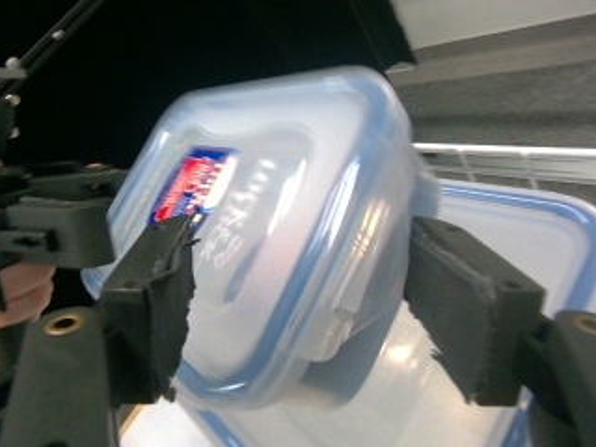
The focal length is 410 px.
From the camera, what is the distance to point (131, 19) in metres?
1.023

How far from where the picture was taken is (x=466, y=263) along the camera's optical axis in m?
0.079

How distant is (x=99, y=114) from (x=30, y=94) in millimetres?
163

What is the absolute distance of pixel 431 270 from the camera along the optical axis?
0.288ft

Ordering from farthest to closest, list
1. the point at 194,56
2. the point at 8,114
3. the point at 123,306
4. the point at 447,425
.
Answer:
1. the point at 194,56
2. the point at 8,114
3. the point at 447,425
4. the point at 123,306

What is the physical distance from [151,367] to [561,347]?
0.067 m

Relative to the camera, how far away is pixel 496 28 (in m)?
1.537

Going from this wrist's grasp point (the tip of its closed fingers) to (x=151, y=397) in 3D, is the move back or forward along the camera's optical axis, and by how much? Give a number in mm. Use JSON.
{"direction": "back", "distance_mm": 42}

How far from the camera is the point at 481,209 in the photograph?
0.141m

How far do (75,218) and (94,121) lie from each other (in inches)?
40.58

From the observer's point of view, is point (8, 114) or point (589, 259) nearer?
point (589, 259)

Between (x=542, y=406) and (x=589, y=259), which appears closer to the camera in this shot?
(x=542, y=406)

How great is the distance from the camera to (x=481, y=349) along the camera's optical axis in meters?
0.073

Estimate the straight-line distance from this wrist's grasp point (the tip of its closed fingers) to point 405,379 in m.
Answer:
0.051

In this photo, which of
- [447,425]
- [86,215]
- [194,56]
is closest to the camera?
[447,425]

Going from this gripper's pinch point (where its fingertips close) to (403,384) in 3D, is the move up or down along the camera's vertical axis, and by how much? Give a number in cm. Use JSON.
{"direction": "down", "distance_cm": 4.0}

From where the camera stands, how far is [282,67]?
4.488 feet

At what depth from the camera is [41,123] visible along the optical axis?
3.098 ft

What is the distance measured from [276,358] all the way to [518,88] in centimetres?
158.3

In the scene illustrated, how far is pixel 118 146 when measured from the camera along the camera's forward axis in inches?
42.48

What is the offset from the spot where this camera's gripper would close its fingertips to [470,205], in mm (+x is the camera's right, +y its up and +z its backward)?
(59, 12, -30)

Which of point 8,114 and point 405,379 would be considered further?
point 8,114

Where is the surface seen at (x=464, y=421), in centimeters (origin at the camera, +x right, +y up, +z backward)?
(4.2, -5.1, -10.7)

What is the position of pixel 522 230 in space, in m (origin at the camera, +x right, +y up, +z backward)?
(0.068, -0.002, -0.129)

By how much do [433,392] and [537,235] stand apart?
5.6cm

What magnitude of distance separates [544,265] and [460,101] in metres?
1.566

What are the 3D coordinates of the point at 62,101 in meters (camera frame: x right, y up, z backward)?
(-0.587, 0.305, -0.961)
